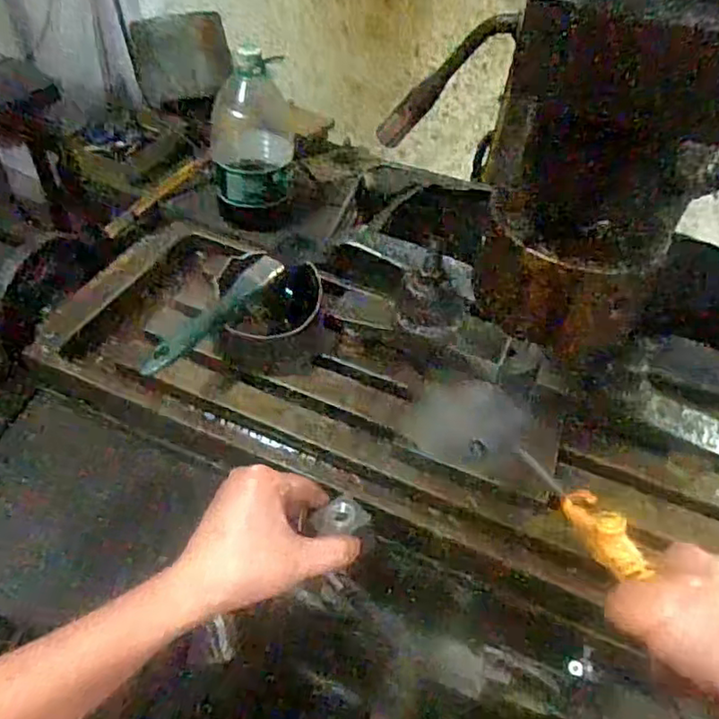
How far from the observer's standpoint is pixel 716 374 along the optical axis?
0.605 metres

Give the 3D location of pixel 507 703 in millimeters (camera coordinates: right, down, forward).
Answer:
(136, 316, 580)

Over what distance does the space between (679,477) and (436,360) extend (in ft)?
0.756

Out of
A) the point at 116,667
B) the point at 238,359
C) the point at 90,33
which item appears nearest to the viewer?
the point at 116,667

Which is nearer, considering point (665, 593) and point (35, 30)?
point (665, 593)

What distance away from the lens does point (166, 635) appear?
0.357 meters

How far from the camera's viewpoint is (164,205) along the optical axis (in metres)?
1.432

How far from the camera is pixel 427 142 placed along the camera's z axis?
5.617ft

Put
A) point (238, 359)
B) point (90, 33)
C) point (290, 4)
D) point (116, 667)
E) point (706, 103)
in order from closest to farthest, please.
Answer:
point (116, 667)
point (238, 359)
point (706, 103)
point (290, 4)
point (90, 33)

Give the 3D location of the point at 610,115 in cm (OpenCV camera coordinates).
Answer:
(26.5, -25.8, 66.5)

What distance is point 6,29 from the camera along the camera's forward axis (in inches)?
73.36

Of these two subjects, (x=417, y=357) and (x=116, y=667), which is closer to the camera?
(x=116, y=667)

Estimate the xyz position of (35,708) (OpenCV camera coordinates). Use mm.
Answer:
(-166, 179, 324)

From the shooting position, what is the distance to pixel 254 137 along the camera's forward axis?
1318 millimetres

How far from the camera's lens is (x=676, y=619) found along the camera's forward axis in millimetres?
348

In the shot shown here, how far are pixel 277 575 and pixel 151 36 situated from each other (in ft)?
5.017

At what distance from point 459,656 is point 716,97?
0.618 meters

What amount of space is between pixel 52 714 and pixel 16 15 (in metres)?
2.031

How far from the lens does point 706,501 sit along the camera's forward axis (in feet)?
1.742

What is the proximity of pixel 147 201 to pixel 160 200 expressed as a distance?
0.030 metres

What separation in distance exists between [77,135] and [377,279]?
1.094 m

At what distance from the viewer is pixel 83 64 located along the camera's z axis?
6.032 ft

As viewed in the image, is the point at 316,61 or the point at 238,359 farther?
the point at 316,61
